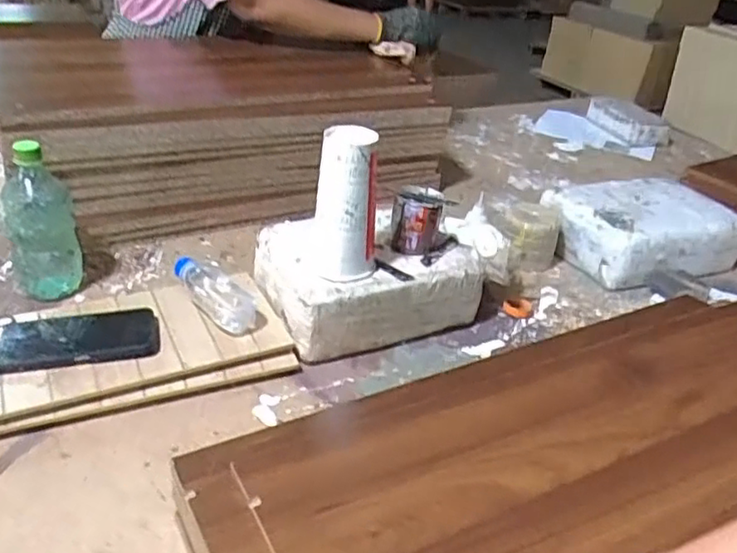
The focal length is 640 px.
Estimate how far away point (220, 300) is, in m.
0.776
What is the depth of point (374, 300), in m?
0.817
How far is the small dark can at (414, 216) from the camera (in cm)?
84.9
